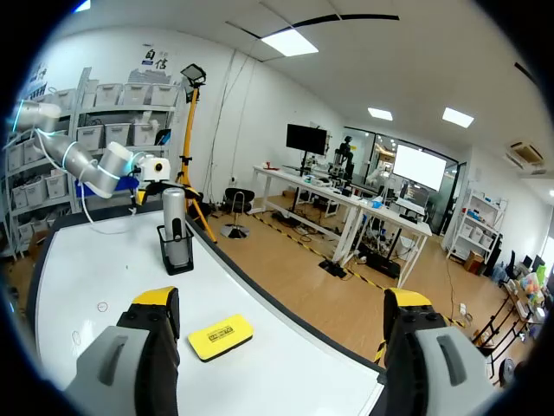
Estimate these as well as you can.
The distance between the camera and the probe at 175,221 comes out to 0.34 m.
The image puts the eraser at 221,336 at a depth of 0.23 m.
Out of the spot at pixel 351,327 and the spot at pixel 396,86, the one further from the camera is the spot at pixel 396,86.
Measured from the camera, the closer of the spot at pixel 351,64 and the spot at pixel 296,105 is the spot at pixel 351,64.
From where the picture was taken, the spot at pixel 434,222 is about 4.17 m away.
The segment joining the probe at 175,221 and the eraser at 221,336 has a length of 0.25 m.
